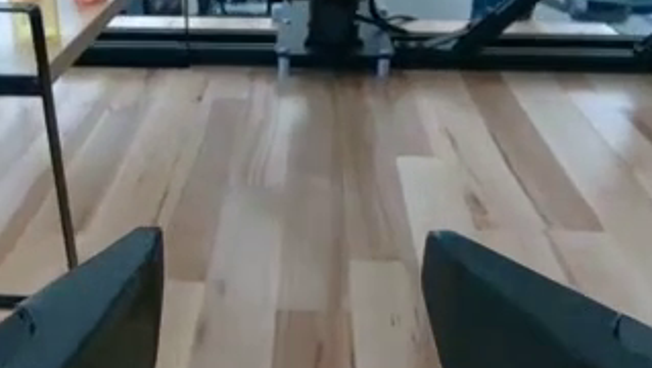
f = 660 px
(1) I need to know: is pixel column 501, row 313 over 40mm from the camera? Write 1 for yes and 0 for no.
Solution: 1
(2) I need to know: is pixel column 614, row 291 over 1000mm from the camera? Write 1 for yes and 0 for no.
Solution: 0
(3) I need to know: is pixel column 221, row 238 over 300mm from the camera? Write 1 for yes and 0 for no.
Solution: 1
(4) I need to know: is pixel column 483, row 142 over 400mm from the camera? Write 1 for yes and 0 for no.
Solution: 1
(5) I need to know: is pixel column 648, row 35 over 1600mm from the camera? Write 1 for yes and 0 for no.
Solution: 0
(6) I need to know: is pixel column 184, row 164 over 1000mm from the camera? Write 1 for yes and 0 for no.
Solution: 0
